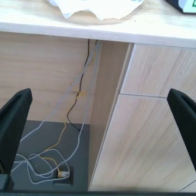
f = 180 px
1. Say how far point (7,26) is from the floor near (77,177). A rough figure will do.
Estimated: 99 cm.
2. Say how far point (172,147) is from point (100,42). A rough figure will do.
Estimated: 53 cm.
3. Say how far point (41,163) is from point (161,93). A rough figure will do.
Estimated: 95 cm.
